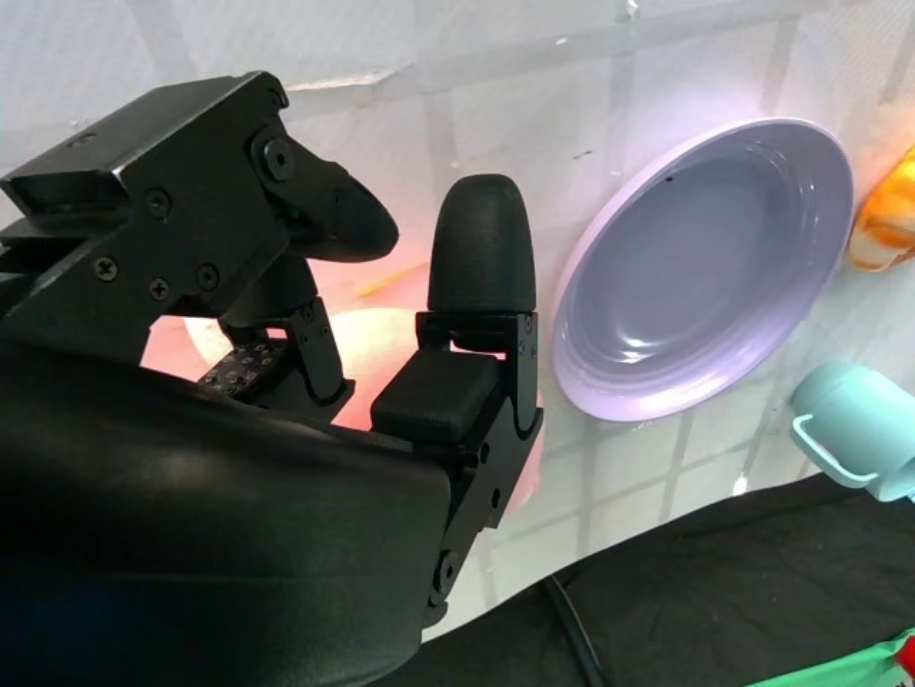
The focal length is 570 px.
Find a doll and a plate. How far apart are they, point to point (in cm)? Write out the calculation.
Doll: at (382, 304), depth ≈ 28.3 cm
Plate: at (714, 258), depth ≈ 33.6 cm
Gap in the image plane ≈ 19.3 cm
Depth gap = 33.6 − 28.3 = 5.3 cm
Straight-line distance = √(gap in the image plane² + depth gap²) = √(19.3² + 5.3²) = 20.0 cm
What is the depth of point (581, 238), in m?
0.29
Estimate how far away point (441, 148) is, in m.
0.25
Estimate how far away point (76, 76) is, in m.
0.18
